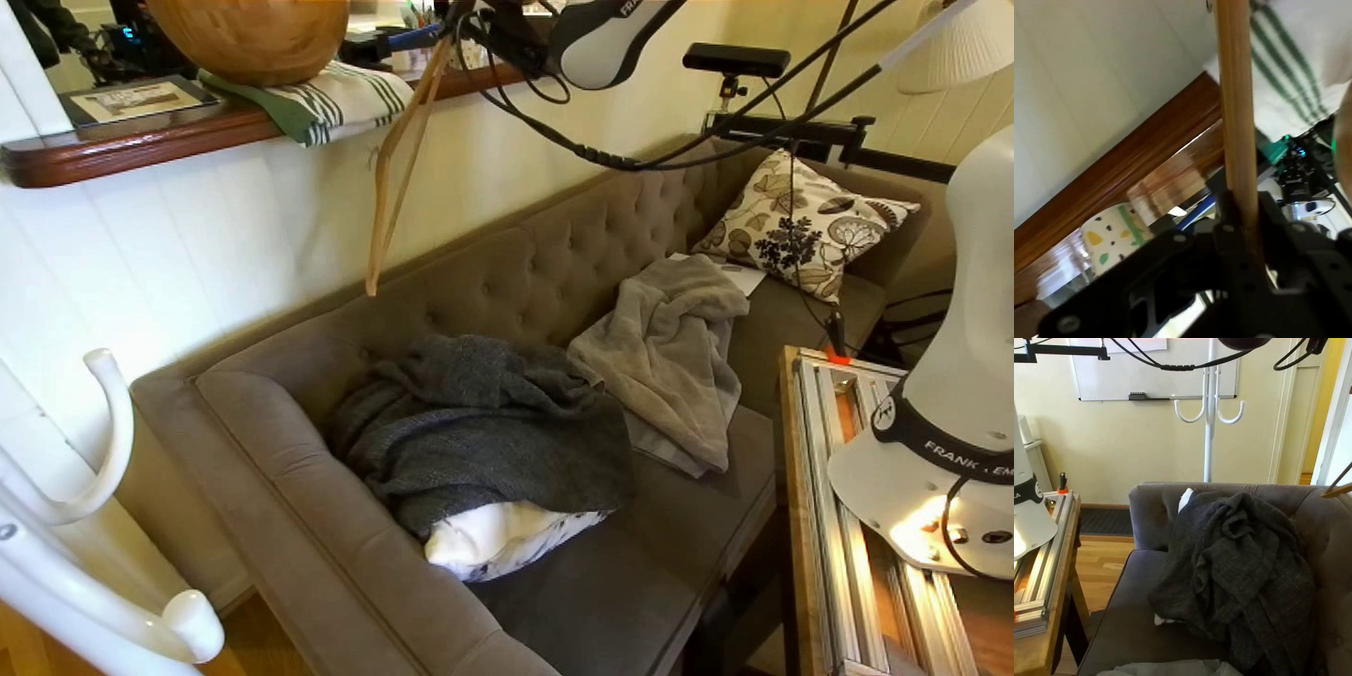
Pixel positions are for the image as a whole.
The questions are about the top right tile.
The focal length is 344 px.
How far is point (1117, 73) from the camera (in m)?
0.427
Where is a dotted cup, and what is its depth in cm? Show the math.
Location: (1110, 234)
Opposite edges: (1087, 252), (1139, 216)
Span in pixels = sqrt((1139 - 1087)^2 + (252 - 216)^2) = 63 px
Physical span: about 6.1 cm
Distance = focal length * physical span / span in pixels = 344 * 6.1 / 63 = 33.3 cm
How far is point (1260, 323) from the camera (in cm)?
7.4
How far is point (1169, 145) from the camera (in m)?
0.291
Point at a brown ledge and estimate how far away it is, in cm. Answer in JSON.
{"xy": [1105, 178], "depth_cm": 31.4}
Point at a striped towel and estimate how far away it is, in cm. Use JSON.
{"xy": [1294, 71], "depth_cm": 26.7}
